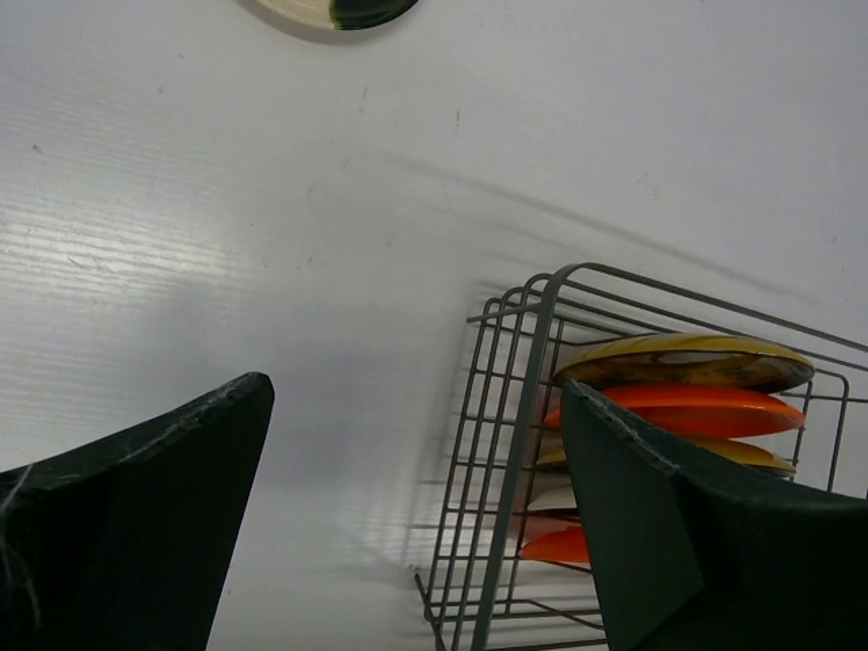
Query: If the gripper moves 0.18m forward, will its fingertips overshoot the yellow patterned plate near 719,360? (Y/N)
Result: Y.
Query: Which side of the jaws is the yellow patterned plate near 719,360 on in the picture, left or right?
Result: Right.
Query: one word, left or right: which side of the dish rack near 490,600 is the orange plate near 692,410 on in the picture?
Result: Right.
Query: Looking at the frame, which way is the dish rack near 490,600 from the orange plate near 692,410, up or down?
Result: Down.
